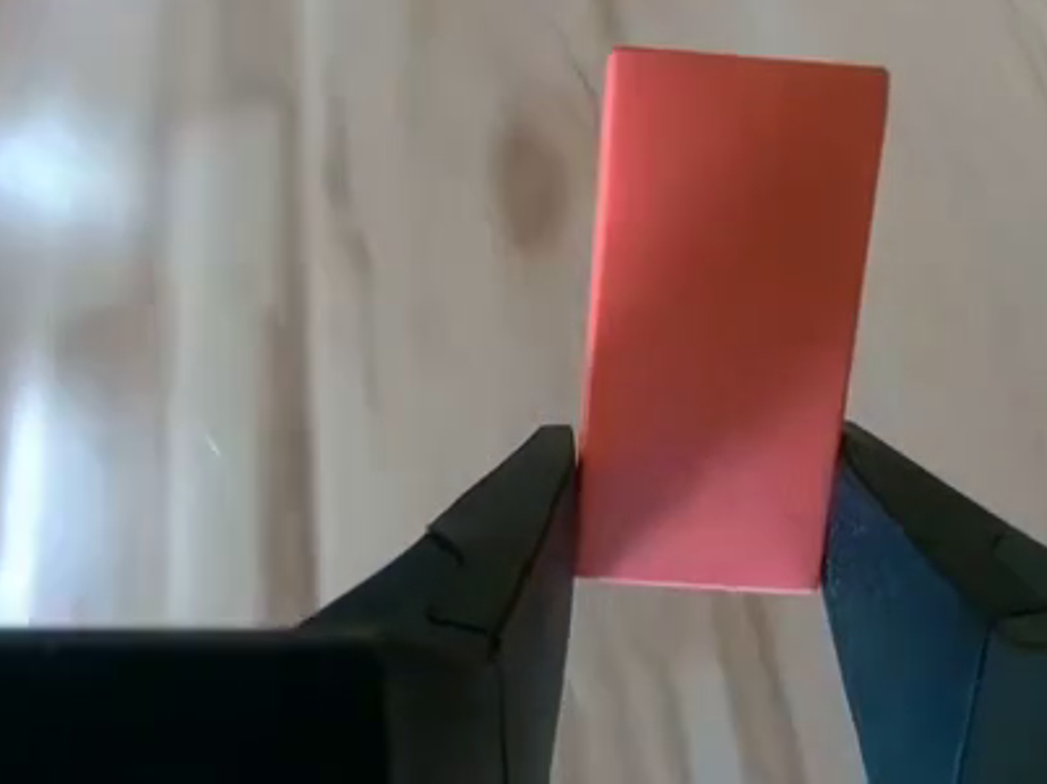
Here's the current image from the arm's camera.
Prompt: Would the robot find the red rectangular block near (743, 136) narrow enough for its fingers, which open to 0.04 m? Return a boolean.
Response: true

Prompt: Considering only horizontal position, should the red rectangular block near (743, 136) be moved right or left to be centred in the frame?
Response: left

